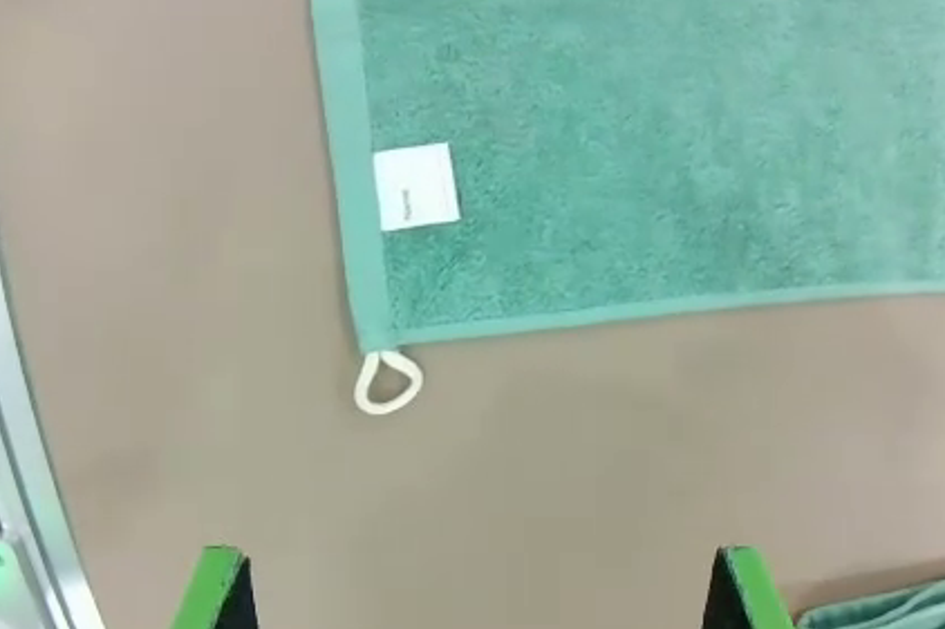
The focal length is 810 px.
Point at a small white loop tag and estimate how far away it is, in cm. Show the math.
Pixel: (375, 361)
Opposite edges: (357, 383), (422, 383)
Span in pixels = 422 - 357 = 65 px
Actual span ~ 2.8 cm
Depth = focal length * actual span / span in pixels = 810 * 2.8 / 65 = 34.9 cm
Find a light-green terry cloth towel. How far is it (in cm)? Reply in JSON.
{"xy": [663, 57], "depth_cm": 31.7}
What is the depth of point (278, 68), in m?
0.31
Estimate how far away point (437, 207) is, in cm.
32.7
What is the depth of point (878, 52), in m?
0.32
